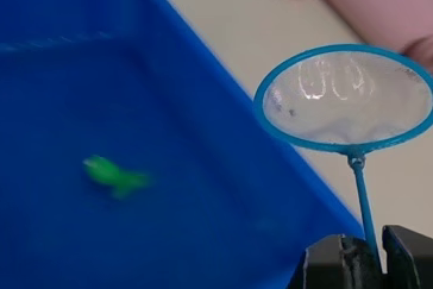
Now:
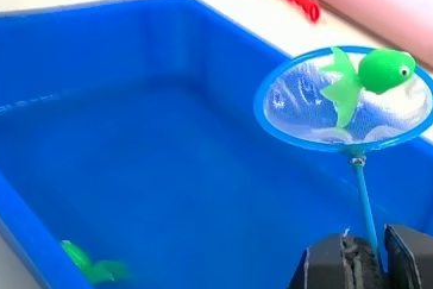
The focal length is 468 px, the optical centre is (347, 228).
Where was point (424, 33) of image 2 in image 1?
[388, 32]
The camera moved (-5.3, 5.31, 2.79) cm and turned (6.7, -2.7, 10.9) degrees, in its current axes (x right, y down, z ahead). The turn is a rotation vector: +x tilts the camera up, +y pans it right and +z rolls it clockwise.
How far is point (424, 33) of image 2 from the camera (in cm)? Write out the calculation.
In image 1: (388, 32)
Lens distortion: small
With the camera's turn undone = (388, 32) rotated by (-6.7, 2.7, -10.9) degrees = (377, 87)
Parallax in y = 87 − 33 = 54 px
Pixels from centre = 87 − 228 = -141 px
Depth = (focal length × move down − pixels from centre × move ahead) ÷ parallax = (468 × 5.31 − (-141) × 2.79) ÷ 54 = (2485.08 − (-393.39)) ÷ 54 = 2878.47 ÷ 54 = 53.3 cm
